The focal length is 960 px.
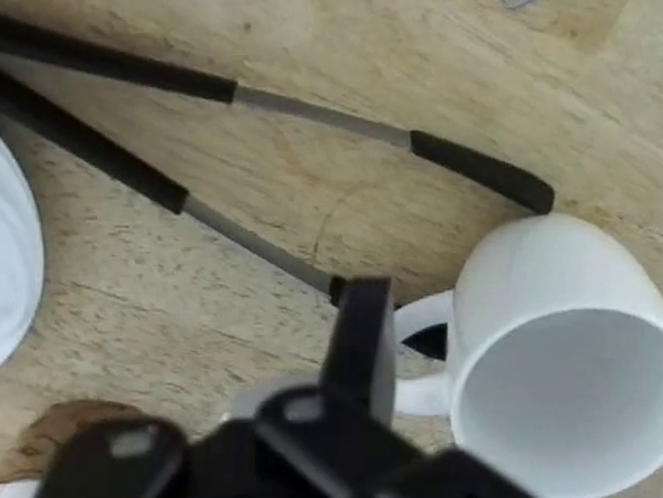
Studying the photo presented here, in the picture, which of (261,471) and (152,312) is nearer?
(261,471)

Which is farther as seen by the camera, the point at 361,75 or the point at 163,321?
the point at 163,321

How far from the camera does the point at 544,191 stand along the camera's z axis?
42.6cm

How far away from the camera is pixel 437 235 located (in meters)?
0.444

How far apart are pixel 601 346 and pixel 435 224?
0.093 meters

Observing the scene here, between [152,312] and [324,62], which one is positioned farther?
[152,312]

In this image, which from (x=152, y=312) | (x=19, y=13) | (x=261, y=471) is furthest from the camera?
(x=152, y=312)

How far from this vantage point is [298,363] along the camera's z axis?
1.587ft

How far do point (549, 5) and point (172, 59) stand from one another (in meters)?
0.159

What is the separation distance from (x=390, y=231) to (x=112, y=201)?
0.406 feet

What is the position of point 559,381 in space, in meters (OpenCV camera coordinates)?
(0.101, 0.059, 0.418)

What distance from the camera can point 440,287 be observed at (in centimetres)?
45.7

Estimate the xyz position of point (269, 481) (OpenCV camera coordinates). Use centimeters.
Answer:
(-0.7, 2.7, 11.5)

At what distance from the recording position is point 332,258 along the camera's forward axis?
45.4 centimetres

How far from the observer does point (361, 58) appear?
1.331 ft

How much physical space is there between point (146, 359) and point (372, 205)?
0.136m

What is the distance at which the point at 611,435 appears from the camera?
0.390 meters

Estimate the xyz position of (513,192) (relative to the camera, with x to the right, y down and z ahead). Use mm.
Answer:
(82, -25, 424)

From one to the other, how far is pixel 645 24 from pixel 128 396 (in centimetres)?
30.3

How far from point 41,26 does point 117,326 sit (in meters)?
0.145

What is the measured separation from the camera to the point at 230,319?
47.2 centimetres

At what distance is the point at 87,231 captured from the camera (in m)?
0.452

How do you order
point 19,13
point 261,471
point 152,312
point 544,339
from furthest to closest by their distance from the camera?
point 152,312 > point 544,339 > point 19,13 > point 261,471
